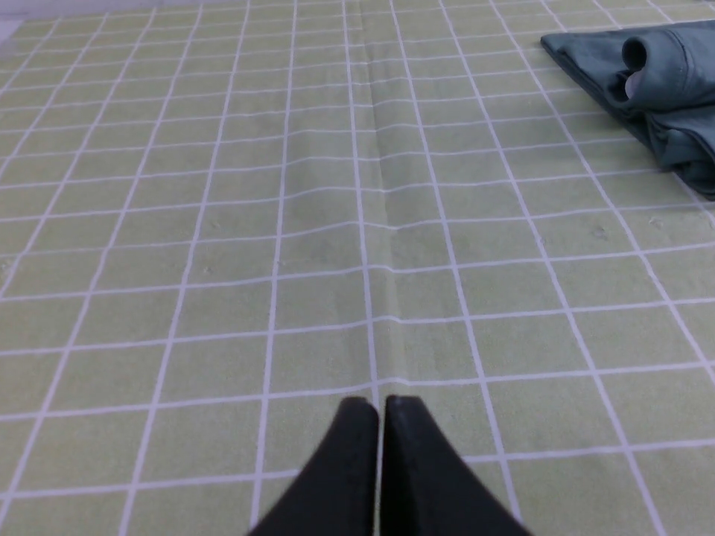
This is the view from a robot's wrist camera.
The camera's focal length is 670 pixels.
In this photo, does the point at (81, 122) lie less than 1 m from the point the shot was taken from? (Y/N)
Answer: Y
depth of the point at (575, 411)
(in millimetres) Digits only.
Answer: 271
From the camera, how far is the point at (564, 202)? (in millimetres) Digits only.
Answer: 385
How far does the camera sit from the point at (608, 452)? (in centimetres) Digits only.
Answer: 25.4
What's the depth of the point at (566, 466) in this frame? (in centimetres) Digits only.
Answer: 25.2
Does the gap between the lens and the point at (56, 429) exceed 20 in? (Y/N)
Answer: N
